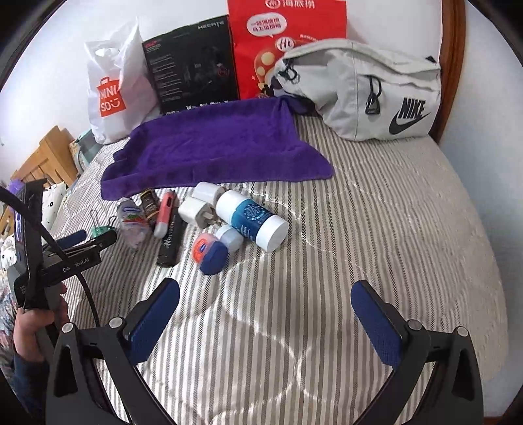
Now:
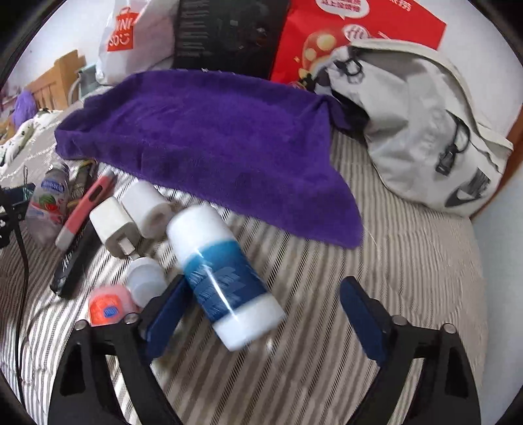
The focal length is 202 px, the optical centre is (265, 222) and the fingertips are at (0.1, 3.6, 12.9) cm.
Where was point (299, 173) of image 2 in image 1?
[284, 149]
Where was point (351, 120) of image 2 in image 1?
[306, 105]
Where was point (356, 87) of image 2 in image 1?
[298, 85]
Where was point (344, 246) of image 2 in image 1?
[323, 178]
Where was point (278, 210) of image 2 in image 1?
[280, 172]
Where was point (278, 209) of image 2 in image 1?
[280, 171]
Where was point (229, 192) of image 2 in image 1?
[252, 172]
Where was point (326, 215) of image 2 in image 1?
[305, 165]
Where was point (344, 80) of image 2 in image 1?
[289, 83]
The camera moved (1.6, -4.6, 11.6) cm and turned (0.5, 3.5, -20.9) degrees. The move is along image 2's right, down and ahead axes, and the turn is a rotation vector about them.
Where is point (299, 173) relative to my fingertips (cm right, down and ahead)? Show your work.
Match in image 1: (284, 149)
Lens distortion: too large to triangulate
Depth ≈ 18.0 cm
Right of the camera ≈ 3.1 cm
Down from the camera ≈ -4.5 cm
From the fingertips = (right, down, depth) - fingertips = (3.1, -4.5, 18.0) - (0.1, 3.6, 12.9) = (3.0, -8.1, 5.1) cm
Between the fingers? no
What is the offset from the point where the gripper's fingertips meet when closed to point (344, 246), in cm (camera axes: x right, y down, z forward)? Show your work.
Match in image 1: (323, 178)
Lens distortion: small
Corrected for the turn = (323, 178) rotated by (-0.5, -3.5, 20.9) degrees = (321, 201)
Shift in y = 201 - 246 = -45 px
Pixels from centre = 201 - 222 = -21 px
Depth = (focal length * move down - pixels from centre * move ahead) / shift = (202 * (-4.6) - (-21) * 11.6) / (-45) = (-929.2 - (-243.6)) / (-45) = -685.6 / (-45) = 15.2 cm
Right of the camera ≈ 6.3 cm
Down from the camera ≈ 1.9 cm
From the fingertips = (right, down, depth) - fingertips = (6.3, 1.9, 15.2) - (0.1, 3.6, 12.9) = (6.2, -1.7, 2.3) cm
Between the fingers? no
